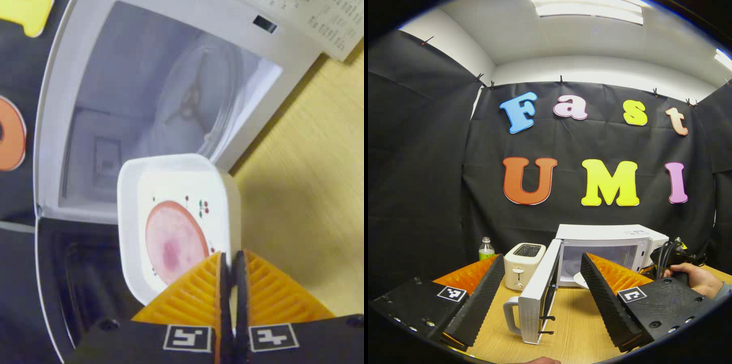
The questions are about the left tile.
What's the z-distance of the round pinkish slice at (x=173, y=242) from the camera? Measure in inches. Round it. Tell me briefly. Depth: 8 in.
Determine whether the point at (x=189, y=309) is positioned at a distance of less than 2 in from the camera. No.
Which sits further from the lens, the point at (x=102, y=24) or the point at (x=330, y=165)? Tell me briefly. The point at (x=330, y=165) is farther.
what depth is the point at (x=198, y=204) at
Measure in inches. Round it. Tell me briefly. The depth is 7 in.
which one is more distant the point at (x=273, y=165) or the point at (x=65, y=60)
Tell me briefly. The point at (x=273, y=165), I'd say.
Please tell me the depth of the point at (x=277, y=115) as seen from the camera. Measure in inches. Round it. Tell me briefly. Roughly 12 in.
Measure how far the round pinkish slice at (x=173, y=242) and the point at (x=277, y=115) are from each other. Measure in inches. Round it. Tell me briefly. Close to 8 in.
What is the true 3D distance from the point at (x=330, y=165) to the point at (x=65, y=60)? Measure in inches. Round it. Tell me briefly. Somewhere around 10 in.
